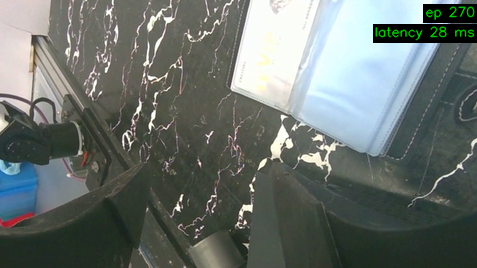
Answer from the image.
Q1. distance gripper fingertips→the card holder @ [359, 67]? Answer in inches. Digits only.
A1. 4

